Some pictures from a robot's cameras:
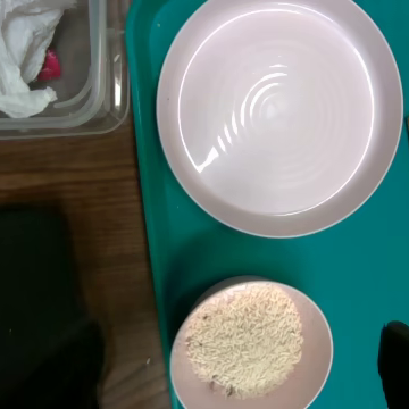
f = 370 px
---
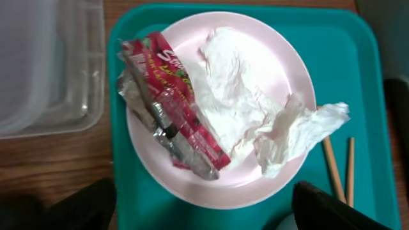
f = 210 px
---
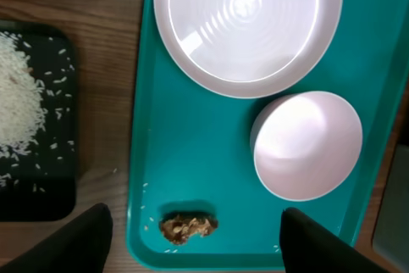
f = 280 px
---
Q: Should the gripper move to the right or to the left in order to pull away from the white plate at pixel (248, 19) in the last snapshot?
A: left
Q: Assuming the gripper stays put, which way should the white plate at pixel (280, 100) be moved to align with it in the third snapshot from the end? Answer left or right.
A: left
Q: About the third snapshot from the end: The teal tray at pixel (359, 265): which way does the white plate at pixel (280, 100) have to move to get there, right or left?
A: right
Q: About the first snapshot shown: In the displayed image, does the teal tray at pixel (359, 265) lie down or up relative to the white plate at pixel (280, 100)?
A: down
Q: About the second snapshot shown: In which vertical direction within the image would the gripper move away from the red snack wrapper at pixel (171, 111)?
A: down
